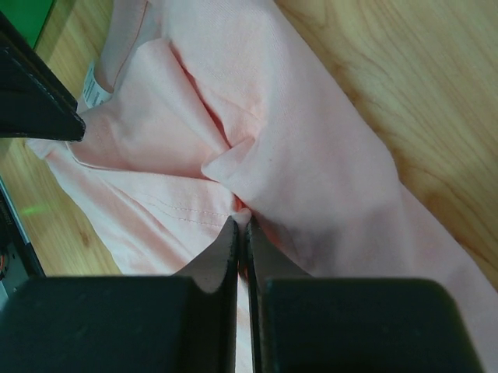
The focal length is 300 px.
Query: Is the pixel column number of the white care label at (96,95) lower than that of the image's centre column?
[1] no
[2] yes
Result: 2
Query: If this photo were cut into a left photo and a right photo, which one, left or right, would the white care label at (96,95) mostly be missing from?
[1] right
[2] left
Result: 1
